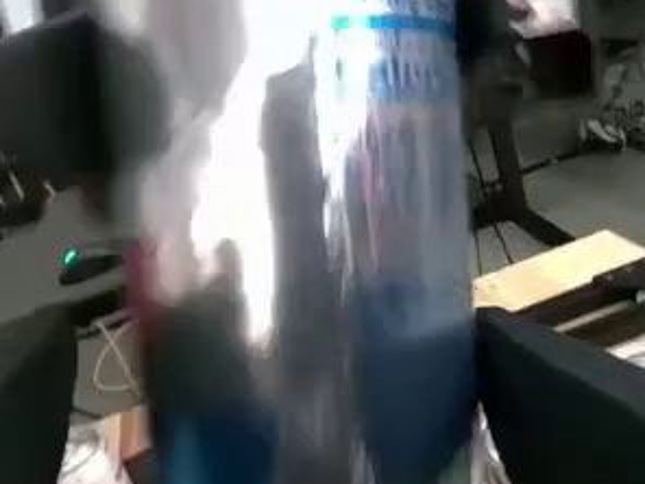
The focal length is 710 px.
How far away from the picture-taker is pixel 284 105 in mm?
84

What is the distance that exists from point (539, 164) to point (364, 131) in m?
3.168

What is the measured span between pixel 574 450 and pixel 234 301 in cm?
4.2

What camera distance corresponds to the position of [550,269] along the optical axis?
0.785 meters

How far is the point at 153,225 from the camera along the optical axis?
8.9 cm

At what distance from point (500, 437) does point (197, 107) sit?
0.061m

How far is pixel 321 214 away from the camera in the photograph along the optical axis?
85 millimetres

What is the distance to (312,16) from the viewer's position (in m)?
0.083

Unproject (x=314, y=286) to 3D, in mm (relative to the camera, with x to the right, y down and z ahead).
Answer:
(-1, 5, 85)

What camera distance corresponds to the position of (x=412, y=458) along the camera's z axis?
3.62 inches

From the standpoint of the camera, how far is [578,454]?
3.35 inches

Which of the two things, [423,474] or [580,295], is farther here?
[580,295]

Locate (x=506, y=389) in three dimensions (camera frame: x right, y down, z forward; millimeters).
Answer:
(24, 19, 99)

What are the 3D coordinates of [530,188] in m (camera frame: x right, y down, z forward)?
(0.815, -0.218, 2.955)

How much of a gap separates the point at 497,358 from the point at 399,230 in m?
0.026

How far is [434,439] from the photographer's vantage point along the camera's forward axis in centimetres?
9.4

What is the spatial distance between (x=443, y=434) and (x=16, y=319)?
3.175 feet

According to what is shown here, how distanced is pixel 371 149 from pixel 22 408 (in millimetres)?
51

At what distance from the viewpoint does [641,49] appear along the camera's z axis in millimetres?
2966

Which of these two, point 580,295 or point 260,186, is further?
point 580,295

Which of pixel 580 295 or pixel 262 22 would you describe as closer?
pixel 262 22
